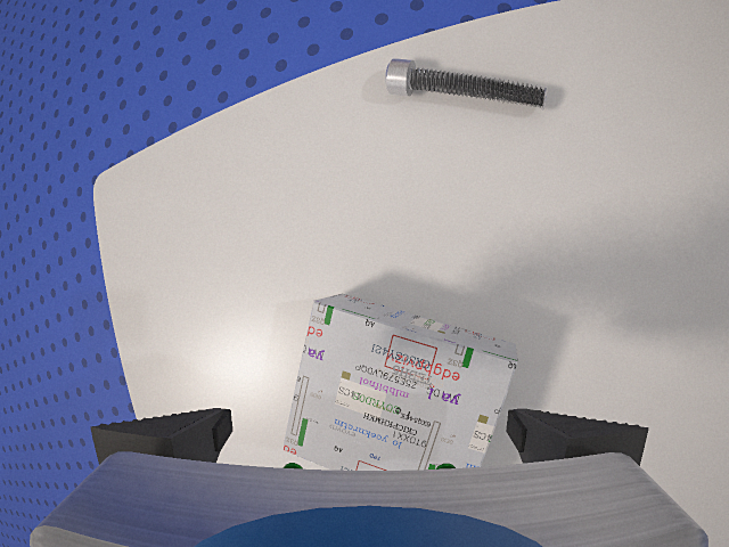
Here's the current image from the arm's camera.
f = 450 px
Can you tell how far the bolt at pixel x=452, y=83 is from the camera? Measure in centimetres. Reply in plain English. 19.5 centimetres, roughly.
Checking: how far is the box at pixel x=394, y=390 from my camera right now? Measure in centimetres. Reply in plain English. Depth: 18.6 centimetres.
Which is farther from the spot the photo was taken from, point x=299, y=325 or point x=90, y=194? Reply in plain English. It's point x=90, y=194.
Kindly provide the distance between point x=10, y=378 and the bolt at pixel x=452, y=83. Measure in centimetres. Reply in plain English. roughly 47.1 centimetres
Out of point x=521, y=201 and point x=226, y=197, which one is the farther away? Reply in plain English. Point x=226, y=197 is farther.
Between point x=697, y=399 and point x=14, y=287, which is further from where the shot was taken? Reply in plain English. My answer is point x=14, y=287.
